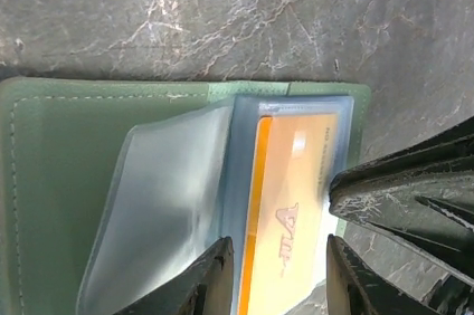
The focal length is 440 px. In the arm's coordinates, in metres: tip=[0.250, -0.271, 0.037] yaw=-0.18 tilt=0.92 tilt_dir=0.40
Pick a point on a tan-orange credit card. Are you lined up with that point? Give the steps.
Tan-orange credit card: at (295, 144)
Where the gripper would land if it went straight down: (246, 233)
Gap right in the picture ≈ 0.028 m
Gap up in the picture ≈ 0.026 m
Picture right, in the arm's axes = (cos(yaw), sin(yaw)) = (cos(-0.18), sin(-0.18)) = (0.984, -0.179)
Picture up, in the arm's axes = (-sin(yaw), cos(yaw)) = (0.179, 0.984)
Move = gap right × picture right + gap up × picture up = 0.028 × (0.984, -0.179) + 0.026 × (0.179, 0.984) = (0.032, 0.021) m
Goal = tip + move = (0.250, -0.271) + (0.032, 0.021) = (0.282, -0.250) m
Distance to move = √(0.032² + 0.021²) = 0.038 m
Lined up (within 0.02 m)? 0.038 ≥ 0.02, so no
